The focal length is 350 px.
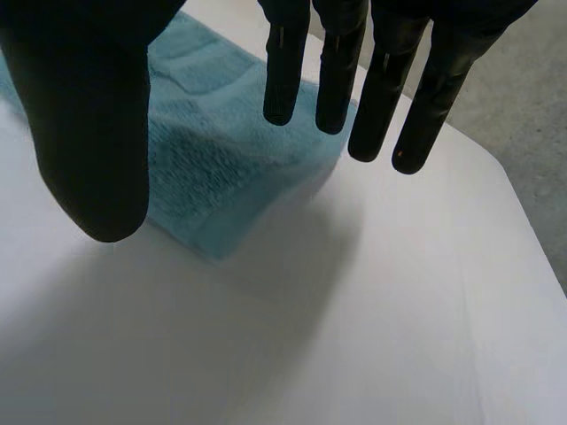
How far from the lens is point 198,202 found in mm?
175

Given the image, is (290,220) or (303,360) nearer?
(303,360)

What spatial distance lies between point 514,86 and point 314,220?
1.696 feet

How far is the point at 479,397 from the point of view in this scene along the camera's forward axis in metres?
0.171

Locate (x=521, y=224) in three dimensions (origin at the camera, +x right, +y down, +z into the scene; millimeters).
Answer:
(281, 17, 403)

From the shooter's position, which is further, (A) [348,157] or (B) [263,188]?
(A) [348,157]

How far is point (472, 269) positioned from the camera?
0.263 m

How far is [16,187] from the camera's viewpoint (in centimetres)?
13.2

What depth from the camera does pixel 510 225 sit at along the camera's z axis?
0.381 meters

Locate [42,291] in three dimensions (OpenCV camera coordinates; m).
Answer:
(-0.076, 0.026, 0.111)

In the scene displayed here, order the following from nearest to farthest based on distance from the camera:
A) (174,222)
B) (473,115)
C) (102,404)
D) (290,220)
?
(102,404), (174,222), (290,220), (473,115)

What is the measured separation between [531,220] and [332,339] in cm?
64.6

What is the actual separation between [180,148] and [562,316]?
12.95 inches

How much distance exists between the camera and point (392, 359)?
0.160 metres

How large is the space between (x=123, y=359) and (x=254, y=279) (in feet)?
0.208

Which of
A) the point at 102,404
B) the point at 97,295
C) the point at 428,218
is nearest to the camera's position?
the point at 102,404

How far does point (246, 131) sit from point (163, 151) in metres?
0.073

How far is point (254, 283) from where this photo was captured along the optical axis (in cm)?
15.5

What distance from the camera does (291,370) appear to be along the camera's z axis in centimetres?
13.2

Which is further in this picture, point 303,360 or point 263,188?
point 263,188

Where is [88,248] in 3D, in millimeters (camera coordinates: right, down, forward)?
(-71, 14, 129)

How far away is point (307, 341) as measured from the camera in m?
0.145

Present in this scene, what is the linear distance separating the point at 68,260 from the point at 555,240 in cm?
77.4
